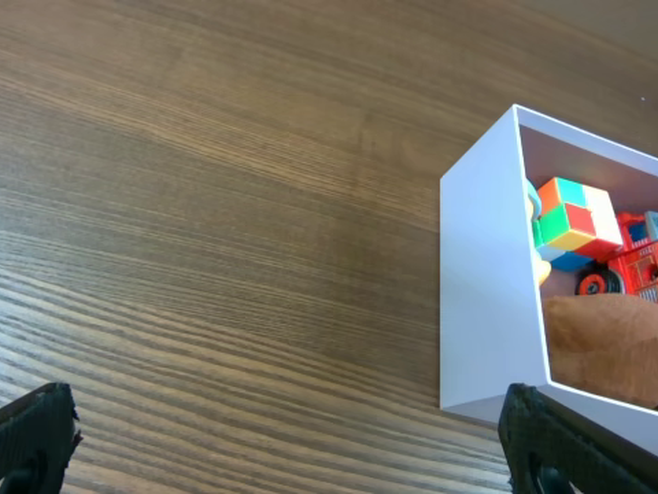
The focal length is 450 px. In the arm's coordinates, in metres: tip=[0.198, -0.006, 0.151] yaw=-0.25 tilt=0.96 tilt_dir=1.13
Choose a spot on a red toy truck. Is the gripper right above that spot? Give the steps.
Red toy truck: at (655, 269)
Going straight down, the gripper lands at: (204, 449)
Offset right in the picture ≈ 0.305 m
Offset up in the picture ≈ 0.121 m
Picture right, in the arm's axes = (cos(yaw), sin(yaw)) = (cos(-0.25), sin(-0.25)) = (0.969, -0.247)
Picture up, in the arm's axes = (-sin(yaw), cos(yaw)) = (0.247, 0.969)
Move = offset right × picture right + offset up × picture up = 0.305 × (0.969, -0.247) + 0.121 × (0.247, 0.969) = (0.325, 0.042) m
New position = tip + move = (0.198, -0.006) + (0.325, 0.042) = (0.523, 0.036) m
Length of the move = √(0.325² + 0.042²) = 0.328 m
Lined up (within 0.02 m)? 0.328 ≥ 0.02, so no
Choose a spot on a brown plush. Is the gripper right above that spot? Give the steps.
Brown plush: at (620, 345)
Going straight down, the gripper lands at: (204, 449)
Offset right in the picture ≈ 0.227 m
Offset up in the picture ≈ 0.056 m
Picture right, in the arm's axes = (cos(yaw), sin(yaw)) = (cos(-0.25), sin(-0.25)) = (0.969, -0.247)
Picture up, in the arm's axes = (-sin(yaw), cos(yaw)) = (0.247, 0.969)
Move = offset right × picture right + offset up × picture up = 0.227 × (0.969, -0.247) + 0.056 × (0.247, 0.969) = (0.234, -0.002) m
New position = tip + move = (0.198, -0.006) + (0.234, -0.002) = (0.432, -0.008) m
Length of the move = √(0.234² + (-0.002)²) = 0.234 m
Lined up (within 0.02 m)? 0.234 ≥ 0.02, so no
